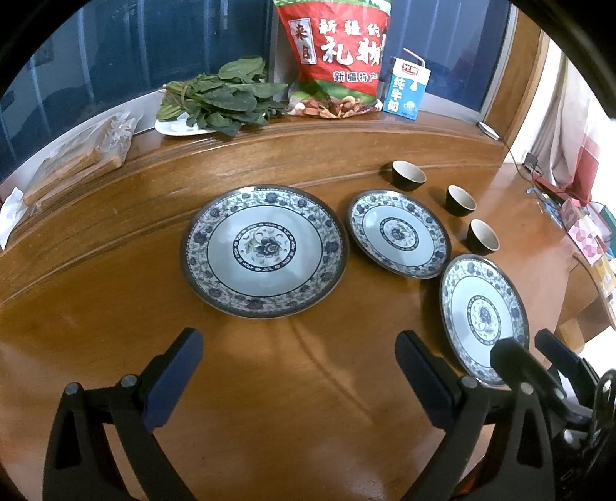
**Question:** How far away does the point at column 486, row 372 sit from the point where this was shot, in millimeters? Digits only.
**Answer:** 173

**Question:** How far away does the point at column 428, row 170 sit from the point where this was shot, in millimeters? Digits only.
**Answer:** 403

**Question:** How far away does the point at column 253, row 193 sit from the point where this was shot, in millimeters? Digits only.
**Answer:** 284

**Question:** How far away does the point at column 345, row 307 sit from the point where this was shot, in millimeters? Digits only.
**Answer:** 221

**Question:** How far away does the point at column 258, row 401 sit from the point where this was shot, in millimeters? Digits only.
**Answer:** 166

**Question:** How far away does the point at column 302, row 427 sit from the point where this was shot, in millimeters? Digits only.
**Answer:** 156

